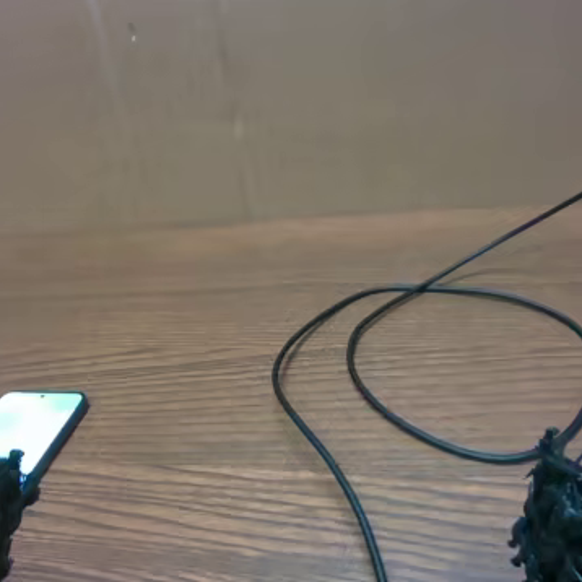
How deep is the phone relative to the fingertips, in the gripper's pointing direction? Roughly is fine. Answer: 23cm.
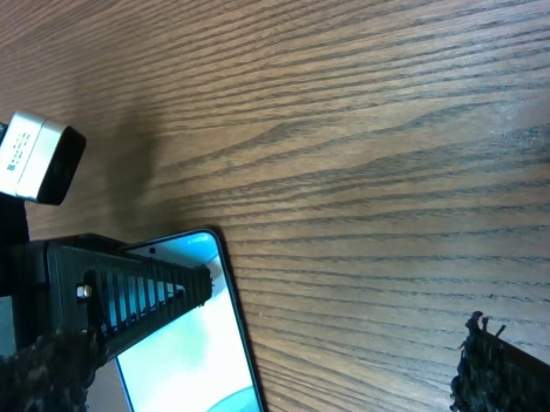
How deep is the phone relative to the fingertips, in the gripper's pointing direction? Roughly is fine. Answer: 12cm.
